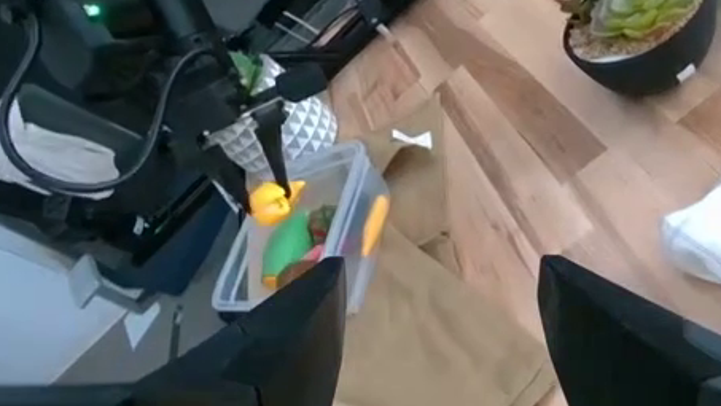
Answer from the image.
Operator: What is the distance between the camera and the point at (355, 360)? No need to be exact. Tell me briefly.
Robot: Depth: 0.43 meters.
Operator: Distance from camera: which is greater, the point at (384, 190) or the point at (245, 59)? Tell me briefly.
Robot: The point at (245, 59), by depth.
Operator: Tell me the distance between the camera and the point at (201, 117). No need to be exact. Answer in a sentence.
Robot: The depth is 0.42 meters.
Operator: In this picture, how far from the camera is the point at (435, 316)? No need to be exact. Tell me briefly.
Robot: 0.40 meters, roughly.
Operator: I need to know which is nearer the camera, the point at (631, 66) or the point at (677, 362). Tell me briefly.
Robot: The point at (677, 362), I think.
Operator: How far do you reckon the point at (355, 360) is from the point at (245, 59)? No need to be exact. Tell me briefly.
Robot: roughly 0.37 meters
